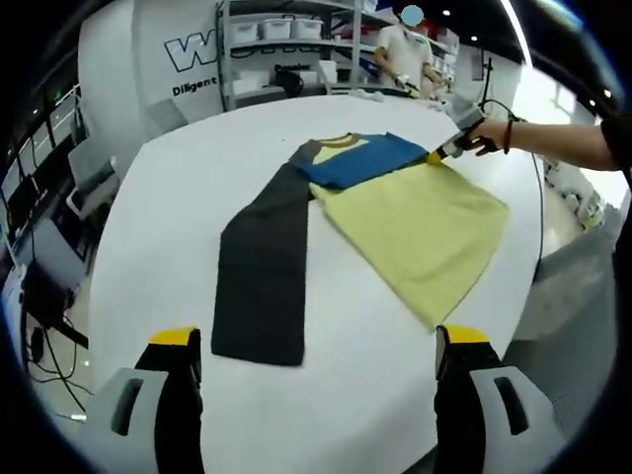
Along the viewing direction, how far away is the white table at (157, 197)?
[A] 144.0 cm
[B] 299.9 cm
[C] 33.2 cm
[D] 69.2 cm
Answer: [C] 33.2 cm
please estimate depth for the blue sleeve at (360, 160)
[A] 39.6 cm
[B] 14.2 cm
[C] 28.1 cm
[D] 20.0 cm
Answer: [A] 39.6 cm
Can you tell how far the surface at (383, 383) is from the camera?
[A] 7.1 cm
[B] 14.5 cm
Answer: [B] 14.5 cm
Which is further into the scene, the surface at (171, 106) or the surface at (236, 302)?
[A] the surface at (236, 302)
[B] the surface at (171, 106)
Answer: [B] the surface at (171, 106)
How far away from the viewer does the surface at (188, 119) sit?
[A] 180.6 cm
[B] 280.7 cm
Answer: [A] 180.6 cm
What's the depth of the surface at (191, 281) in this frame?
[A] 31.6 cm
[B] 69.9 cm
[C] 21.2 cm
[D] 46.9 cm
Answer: [C] 21.2 cm
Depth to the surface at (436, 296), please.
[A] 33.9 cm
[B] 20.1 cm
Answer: [B] 20.1 cm
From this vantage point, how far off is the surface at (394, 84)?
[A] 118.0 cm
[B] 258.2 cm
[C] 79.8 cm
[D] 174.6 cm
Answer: [A] 118.0 cm
